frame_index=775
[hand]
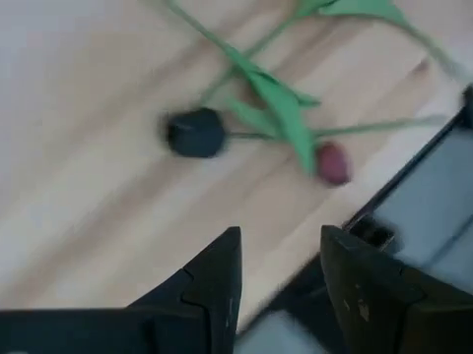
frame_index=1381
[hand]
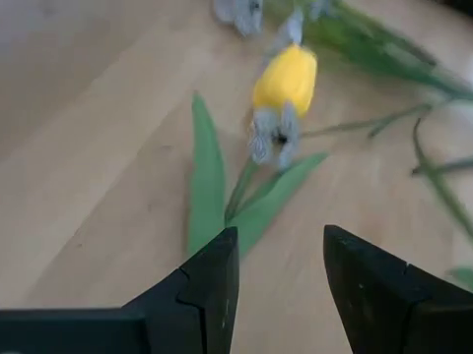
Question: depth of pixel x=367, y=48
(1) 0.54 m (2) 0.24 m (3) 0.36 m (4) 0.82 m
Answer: (2)

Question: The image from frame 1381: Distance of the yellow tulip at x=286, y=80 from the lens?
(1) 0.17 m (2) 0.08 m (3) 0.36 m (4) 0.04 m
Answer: (1)

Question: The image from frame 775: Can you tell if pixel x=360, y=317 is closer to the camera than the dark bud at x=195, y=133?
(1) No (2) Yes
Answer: (2)

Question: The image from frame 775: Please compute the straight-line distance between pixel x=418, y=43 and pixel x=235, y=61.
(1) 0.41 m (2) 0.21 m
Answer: (2)

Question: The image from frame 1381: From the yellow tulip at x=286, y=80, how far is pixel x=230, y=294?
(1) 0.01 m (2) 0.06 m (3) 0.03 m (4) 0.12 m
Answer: (4)

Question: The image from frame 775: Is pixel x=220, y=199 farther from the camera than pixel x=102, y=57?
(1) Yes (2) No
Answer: (1)

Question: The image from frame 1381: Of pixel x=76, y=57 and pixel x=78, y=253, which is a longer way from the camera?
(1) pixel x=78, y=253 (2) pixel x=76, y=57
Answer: (2)

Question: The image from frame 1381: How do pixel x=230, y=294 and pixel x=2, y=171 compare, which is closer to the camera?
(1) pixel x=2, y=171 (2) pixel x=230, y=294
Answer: (2)

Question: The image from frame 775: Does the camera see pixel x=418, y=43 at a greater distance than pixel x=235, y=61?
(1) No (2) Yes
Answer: (2)

